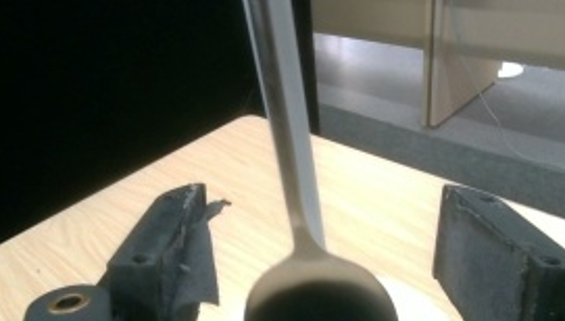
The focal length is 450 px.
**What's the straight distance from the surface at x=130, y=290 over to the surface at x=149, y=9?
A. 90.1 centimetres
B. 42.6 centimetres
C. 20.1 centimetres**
A.

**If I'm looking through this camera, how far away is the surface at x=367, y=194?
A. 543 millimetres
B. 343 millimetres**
A.

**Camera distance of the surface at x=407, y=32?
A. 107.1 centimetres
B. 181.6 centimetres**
B.

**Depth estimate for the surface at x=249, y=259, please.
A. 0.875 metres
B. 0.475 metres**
B.

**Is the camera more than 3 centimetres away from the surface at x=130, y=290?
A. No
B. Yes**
B.

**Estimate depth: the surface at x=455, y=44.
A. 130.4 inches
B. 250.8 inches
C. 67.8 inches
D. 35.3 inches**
C.

